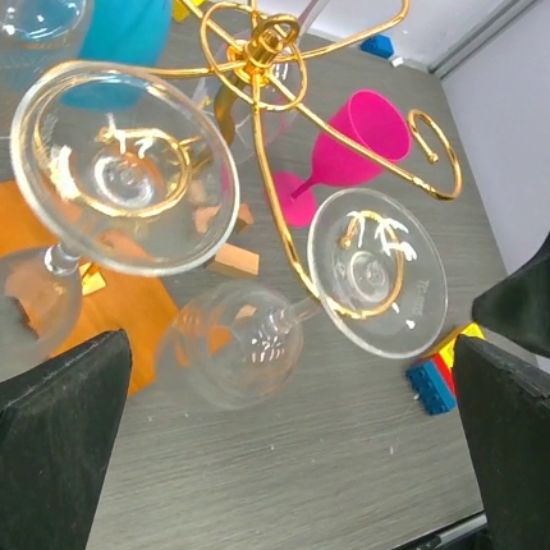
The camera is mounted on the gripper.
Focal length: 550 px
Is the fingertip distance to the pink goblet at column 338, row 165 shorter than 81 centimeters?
Yes.
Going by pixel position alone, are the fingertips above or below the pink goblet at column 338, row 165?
Below.
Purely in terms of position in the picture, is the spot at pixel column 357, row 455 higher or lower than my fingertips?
Lower.
